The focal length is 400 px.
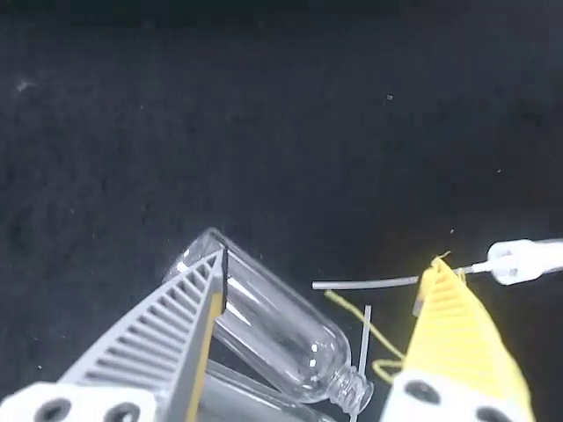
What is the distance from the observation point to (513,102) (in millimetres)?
265

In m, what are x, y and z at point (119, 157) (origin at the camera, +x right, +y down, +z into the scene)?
(-0.094, -0.030, 0.248)

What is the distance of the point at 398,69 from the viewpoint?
272mm

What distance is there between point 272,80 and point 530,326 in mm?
212

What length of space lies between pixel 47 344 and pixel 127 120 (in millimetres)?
138

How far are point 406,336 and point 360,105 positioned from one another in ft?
0.475

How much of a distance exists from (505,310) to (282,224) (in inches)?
5.23

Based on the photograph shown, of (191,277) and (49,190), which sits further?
(49,190)

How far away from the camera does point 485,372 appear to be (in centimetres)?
8.3

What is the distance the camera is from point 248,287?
192mm

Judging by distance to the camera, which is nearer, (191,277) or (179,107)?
(191,277)

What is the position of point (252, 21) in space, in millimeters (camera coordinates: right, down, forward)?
(-14, -130, 282)

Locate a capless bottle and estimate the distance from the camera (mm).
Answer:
(277,321), 186 mm

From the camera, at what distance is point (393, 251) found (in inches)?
9.16

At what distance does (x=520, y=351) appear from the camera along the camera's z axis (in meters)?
0.217

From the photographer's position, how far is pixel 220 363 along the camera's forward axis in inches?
8.16

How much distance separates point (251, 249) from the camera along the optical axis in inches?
9.12

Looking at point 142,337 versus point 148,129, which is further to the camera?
point 148,129
